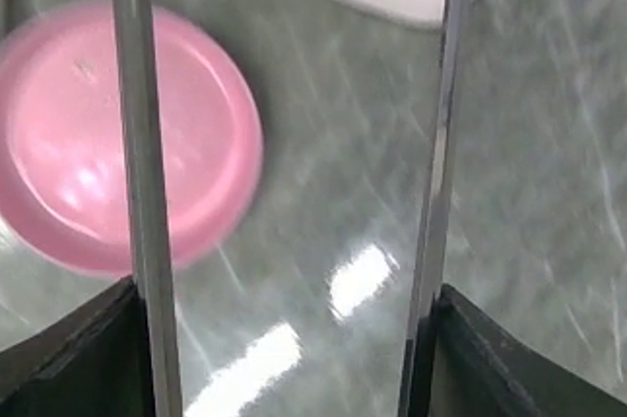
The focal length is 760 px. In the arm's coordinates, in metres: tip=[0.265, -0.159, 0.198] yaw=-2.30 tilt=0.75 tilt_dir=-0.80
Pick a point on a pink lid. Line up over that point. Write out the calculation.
Pink lid: pixel (43, 111)
Spot straight below the gripper: (282, 186)
Offset right in the image ≈ -0.099 m
Offset up in the image ≈ 0.032 m
Image right, in the arm's axes = (cos(yaw), sin(yaw)) = (cos(-2.30), sin(-2.30)) = (-0.666, -0.746)
Image up, in the arm's axes = (-sin(yaw), cos(yaw)) = (0.746, -0.666)
Move = offset right · image right + offset up · image up = -0.099 · (-0.666, -0.746) + 0.032 · (0.746, -0.666) = (0.090, 0.053) m
Target = tip + move = (0.265, -0.159) + (0.090, 0.053) = (0.355, -0.106) m
Length of the move = √(0.090² + 0.053²) = 0.104 m
Already lined up (within 0.02 m)? 0.104 ≥ 0.02, so no
